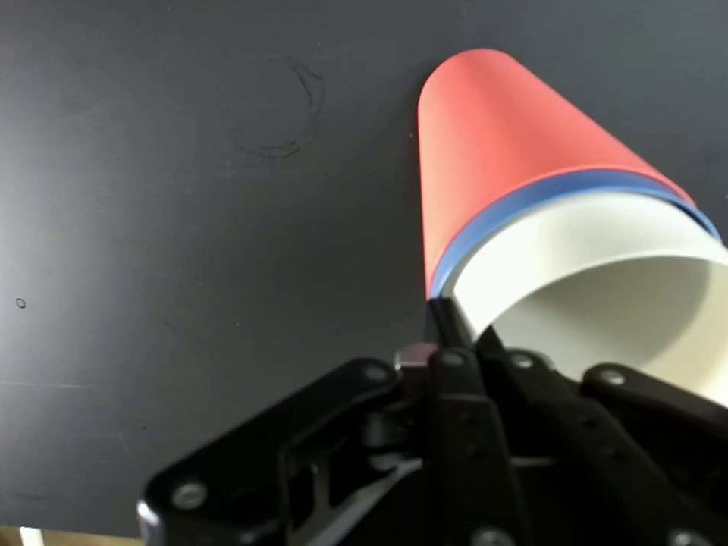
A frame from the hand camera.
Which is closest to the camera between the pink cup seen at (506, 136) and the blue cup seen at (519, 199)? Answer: blue cup
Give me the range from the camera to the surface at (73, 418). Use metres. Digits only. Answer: 0.409
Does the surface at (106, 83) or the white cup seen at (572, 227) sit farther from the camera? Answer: surface at (106, 83)
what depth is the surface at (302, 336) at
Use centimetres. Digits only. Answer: 37.3
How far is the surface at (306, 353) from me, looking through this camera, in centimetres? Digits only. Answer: 37.8
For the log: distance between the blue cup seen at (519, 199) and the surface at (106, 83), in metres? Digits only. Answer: 0.259
